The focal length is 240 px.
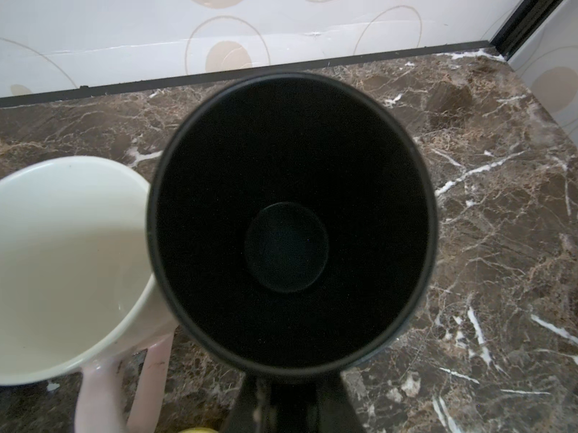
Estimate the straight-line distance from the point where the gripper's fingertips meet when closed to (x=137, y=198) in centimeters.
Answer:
9.2

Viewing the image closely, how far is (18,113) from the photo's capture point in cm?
23.4

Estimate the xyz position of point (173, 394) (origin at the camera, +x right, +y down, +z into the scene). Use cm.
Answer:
(-7.7, 11.1, 16.1)

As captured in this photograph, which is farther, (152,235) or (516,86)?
(516,86)

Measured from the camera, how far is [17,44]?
9.23 inches

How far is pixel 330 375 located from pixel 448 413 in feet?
0.577

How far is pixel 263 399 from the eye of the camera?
65mm

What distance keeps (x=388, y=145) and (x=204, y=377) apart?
177 mm

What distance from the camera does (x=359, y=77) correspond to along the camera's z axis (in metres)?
0.296

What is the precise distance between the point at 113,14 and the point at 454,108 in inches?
14.91

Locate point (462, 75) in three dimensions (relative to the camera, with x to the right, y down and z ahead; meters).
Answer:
(0.226, -0.171, 0.314)

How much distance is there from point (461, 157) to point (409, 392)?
0.730 feet

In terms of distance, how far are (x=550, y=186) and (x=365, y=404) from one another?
28.8cm

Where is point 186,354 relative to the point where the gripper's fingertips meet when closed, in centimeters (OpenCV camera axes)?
(-7.2, 4.0, 7.7)

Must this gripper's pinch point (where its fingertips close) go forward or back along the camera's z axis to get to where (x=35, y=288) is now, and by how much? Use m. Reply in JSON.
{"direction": "forward", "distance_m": 0.018}

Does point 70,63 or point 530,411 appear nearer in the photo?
point 530,411

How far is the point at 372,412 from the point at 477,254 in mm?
158

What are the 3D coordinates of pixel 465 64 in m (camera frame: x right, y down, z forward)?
(0.238, -0.192, 0.324)

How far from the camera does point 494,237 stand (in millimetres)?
228

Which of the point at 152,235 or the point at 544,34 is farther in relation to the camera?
the point at 544,34

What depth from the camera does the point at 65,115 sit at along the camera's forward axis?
23.8 centimetres

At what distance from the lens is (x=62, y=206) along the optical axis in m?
0.113

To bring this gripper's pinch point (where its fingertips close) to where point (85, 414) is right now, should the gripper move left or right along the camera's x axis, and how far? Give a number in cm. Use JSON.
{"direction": "left", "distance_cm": 7.2}

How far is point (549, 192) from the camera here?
0.834ft

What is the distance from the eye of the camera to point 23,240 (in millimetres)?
107

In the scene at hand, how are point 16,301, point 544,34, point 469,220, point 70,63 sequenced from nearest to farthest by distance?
1. point 16,301
2. point 469,220
3. point 70,63
4. point 544,34

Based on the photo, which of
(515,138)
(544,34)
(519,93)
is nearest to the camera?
(515,138)
